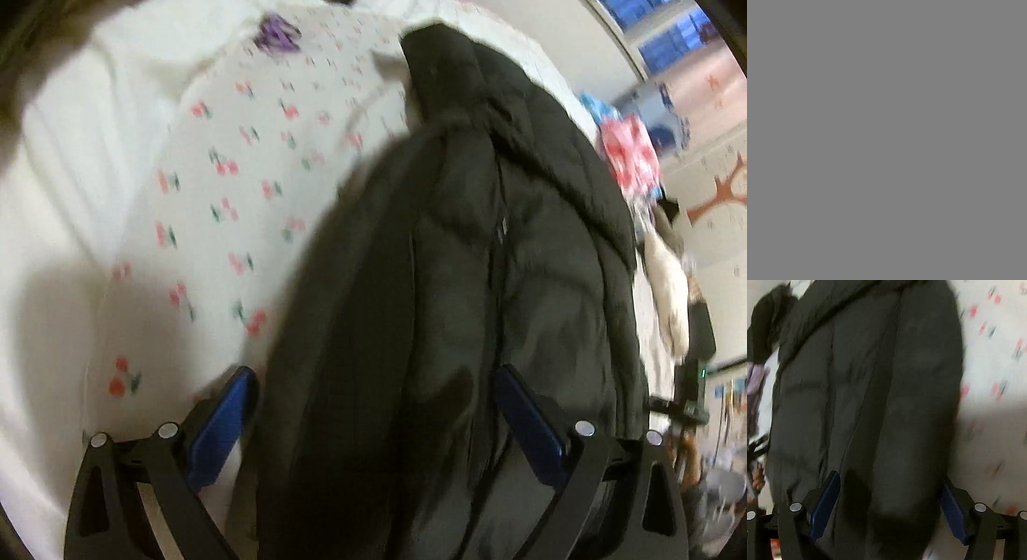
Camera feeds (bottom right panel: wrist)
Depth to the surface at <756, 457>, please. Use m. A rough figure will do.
0.44 metres
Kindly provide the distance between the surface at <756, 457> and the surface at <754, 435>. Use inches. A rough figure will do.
8 inches
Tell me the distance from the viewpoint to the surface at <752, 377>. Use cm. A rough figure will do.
57 centimetres
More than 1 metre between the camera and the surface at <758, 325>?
no
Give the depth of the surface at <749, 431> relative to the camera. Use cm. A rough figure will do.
56 centimetres
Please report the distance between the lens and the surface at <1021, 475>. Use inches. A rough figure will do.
4 inches
